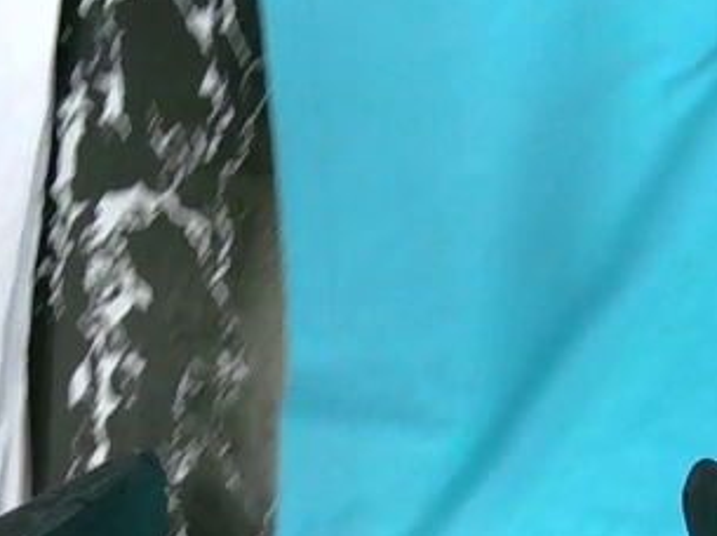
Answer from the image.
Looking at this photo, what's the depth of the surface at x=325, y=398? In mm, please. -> 332
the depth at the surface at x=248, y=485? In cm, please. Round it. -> 34
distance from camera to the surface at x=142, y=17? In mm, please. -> 342
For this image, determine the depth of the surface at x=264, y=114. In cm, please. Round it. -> 33
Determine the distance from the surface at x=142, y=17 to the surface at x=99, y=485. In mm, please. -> 247
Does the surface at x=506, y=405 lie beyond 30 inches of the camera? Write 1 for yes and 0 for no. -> 0
